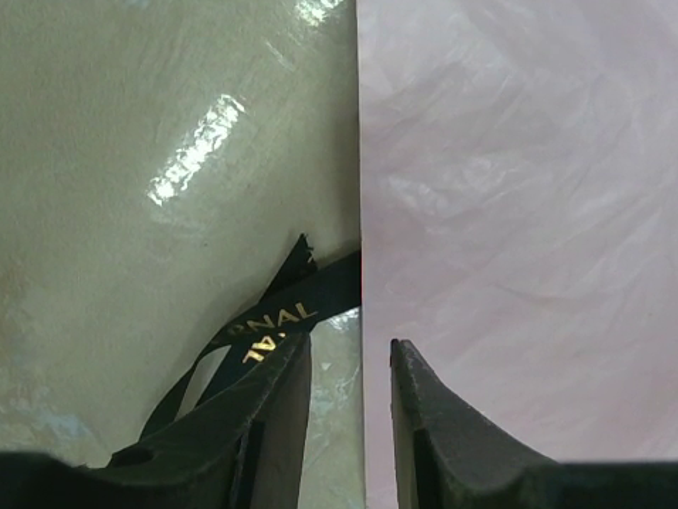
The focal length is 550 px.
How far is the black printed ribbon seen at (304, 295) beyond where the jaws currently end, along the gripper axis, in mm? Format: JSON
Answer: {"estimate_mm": 52}
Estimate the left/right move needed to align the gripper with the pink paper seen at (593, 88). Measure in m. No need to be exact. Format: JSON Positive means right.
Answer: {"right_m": 0.09}
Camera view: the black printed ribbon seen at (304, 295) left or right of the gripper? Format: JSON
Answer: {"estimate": "left"}
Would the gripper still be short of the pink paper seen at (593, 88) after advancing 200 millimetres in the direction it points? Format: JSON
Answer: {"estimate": false}
